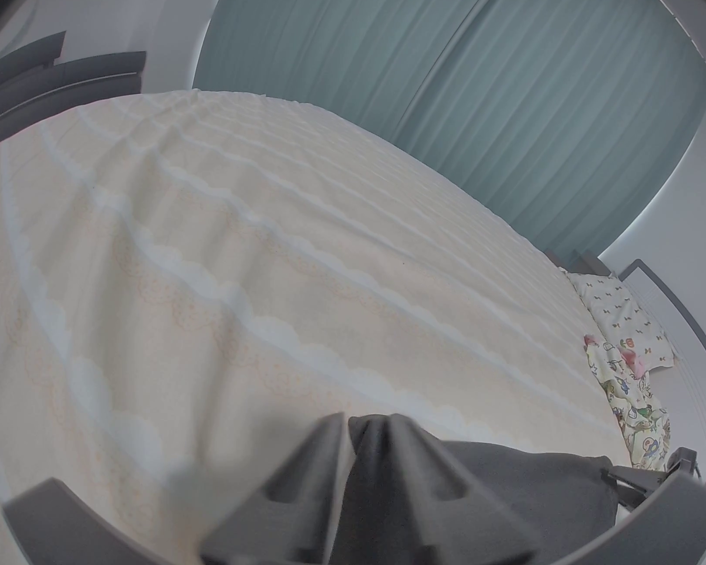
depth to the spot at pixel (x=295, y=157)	0.300 metres
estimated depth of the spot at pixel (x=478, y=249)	0.381 metres
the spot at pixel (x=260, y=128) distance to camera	0.347 metres
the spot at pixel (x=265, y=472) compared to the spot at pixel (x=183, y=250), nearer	The spot at pixel (x=265, y=472)
